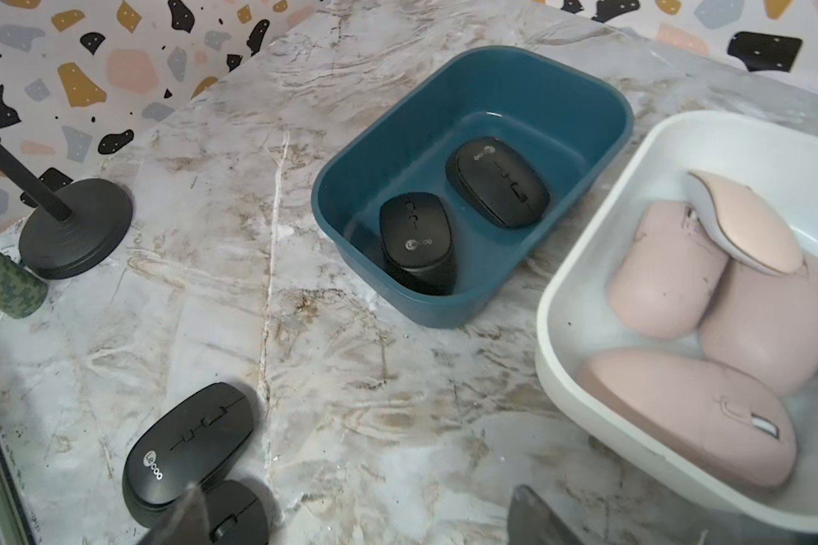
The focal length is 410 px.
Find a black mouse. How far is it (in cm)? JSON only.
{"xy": [496, 181], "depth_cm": 34.4}
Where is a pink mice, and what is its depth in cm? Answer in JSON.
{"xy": [662, 285], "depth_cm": 27.5}
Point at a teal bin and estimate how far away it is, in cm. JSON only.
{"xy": [508, 94], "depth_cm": 39.6}
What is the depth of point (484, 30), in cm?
49.7
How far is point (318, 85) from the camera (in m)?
0.494
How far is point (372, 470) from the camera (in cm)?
27.8
